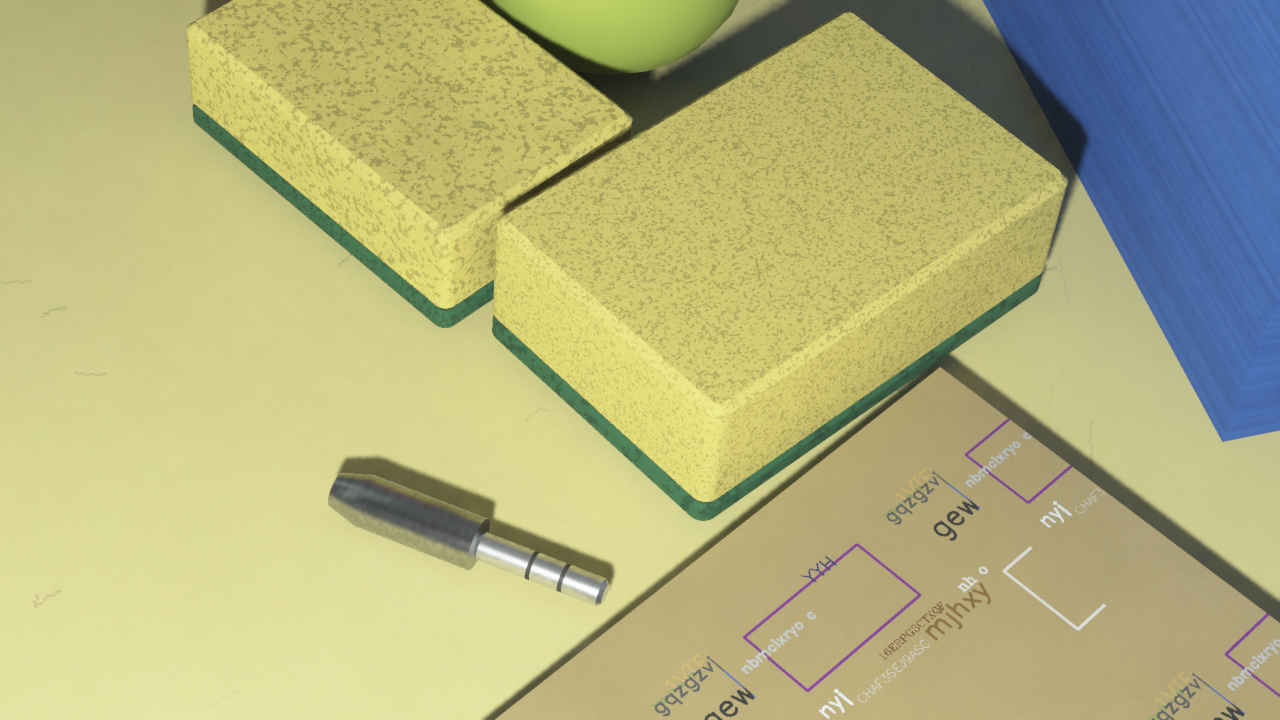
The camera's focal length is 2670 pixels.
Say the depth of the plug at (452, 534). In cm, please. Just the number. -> 57.3
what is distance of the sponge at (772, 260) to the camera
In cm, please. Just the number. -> 59.2
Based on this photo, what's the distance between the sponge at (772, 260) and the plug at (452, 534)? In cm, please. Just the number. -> 9.4
